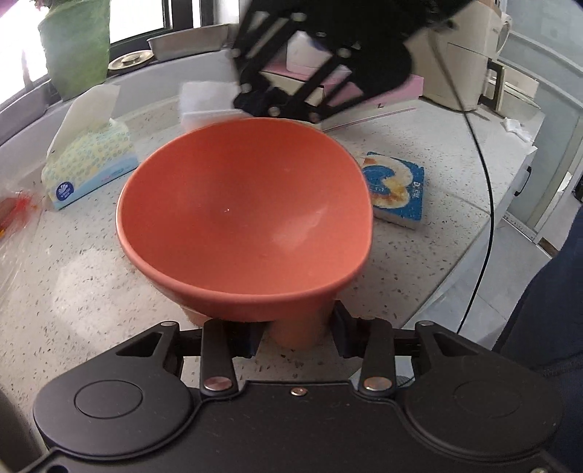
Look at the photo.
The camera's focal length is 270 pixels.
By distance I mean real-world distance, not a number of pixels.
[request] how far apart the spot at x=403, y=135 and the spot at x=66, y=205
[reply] 48.3 centimetres.
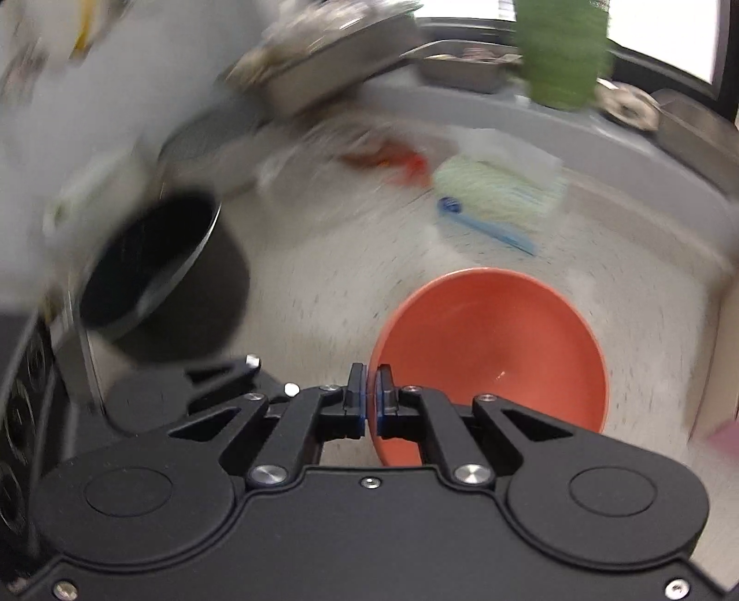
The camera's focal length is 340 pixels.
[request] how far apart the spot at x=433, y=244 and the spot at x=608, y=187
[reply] 21.5 centimetres.
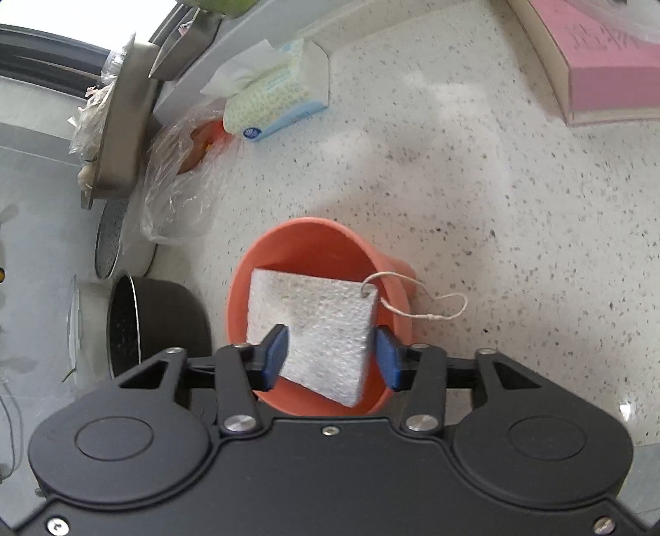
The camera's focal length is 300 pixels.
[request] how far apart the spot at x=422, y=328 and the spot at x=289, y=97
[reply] 26.3 centimetres.
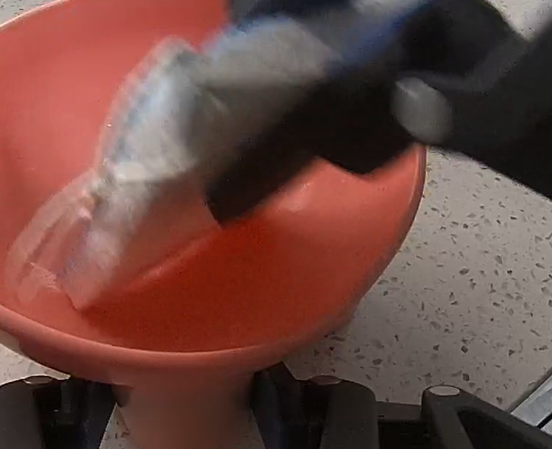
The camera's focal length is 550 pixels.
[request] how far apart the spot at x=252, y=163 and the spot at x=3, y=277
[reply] 7.4 centimetres.
